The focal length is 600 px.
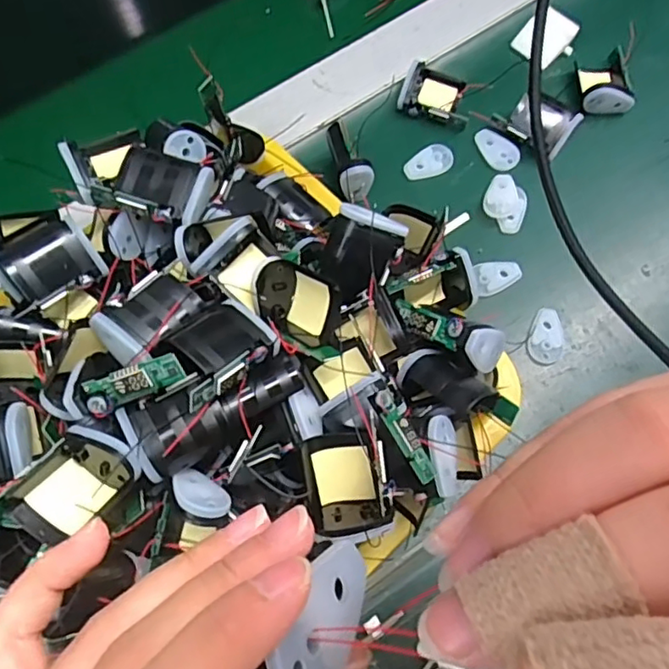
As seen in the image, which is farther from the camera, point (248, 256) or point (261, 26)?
point (261, 26)

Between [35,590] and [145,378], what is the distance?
0.10 m

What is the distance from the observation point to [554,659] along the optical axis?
81 millimetres

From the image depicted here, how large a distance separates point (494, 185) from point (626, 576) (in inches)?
13.83

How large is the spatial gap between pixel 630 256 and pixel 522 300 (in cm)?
8.3

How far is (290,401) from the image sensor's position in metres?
0.27

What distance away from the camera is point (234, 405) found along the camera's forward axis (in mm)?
260

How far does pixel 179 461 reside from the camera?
0.873 feet

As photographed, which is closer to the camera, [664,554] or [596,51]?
[664,554]

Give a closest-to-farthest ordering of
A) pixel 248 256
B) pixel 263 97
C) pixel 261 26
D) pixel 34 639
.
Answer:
pixel 34 639, pixel 248 256, pixel 263 97, pixel 261 26

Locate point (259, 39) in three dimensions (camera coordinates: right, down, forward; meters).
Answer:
(-0.061, -0.240, 0.488)

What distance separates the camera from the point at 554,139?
0.41m

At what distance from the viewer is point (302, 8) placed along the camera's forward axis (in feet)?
1.58

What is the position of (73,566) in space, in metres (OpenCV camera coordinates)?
(-0.066, 0.059, 0.152)

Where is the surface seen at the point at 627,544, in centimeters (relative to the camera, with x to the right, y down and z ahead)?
(4.4, 3.1, 9.0)

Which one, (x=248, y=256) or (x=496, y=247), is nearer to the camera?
(x=248, y=256)

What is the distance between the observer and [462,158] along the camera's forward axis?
0.42m

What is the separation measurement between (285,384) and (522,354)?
0.576 ft

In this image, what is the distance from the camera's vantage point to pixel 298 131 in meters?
0.43

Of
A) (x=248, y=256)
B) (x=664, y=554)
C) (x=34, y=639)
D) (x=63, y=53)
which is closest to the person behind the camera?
(x=664, y=554)

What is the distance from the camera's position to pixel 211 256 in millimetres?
277

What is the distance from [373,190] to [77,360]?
0.23 meters

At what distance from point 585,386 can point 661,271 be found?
97mm
